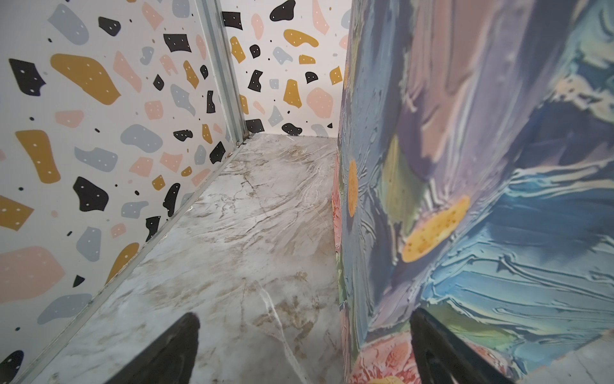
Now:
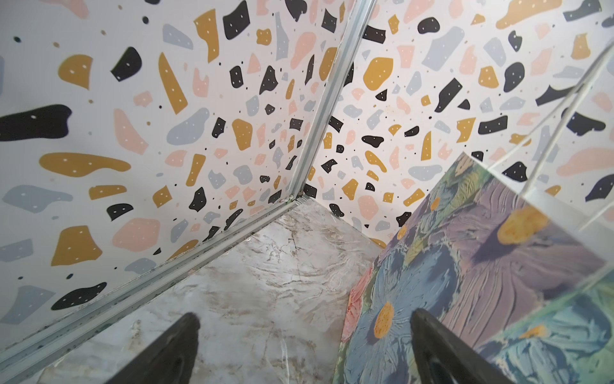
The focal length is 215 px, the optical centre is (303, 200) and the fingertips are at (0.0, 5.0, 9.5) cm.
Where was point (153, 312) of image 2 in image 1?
[74, 353]
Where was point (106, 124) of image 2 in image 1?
out of view
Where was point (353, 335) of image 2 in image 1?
[342, 236]
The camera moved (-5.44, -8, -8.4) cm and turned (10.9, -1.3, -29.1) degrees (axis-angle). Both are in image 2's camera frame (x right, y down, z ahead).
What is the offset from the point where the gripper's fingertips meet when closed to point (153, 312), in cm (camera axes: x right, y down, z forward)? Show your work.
Same point in image 1: (74, 353)
Lens distortion: small
With the camera's turn undone = (74, 353) rotated by (-10.9, 1.3, 29.1) degrees = (2, 266)
Parallax in x = 2 - 153 = -151 px
Pixels from centre = 2 - 303 = -301 px
Depth = (focal length * move right - pixels from centre * move ahead) / parallax = (215 * (-5.44) - (-301) * (-8.4)) / (-151) = (-1169.6 - 2528.4) / (-151) = -3698 / (-151) = 24.5 cm
Right of the camera ≈ -17.3 cm
Down from the camera ≈ 11.9 cm
Offset = (right, down, depth) - fingertips = (-17.3, 11.9, 24.5) - (0.0, 5.0, 9.5) = (-17.3, 6.9, 15.0) cm
Between the fingers? no
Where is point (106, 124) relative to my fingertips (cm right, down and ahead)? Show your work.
Same point in image 1: out of view, so can't triangulate
Estimated depth ≈ 20.7 cm
Right of the camera ≈ -19.0 cm
Down from the camera ≈ -6.9 cm
Offset = (right, down, depth) - fingertips = (-19.0, -6.9, 20.7) - (0.0, 5.0, 9.5) = (-19.0, -11.9, 11.2) cm
Between the fingers? no
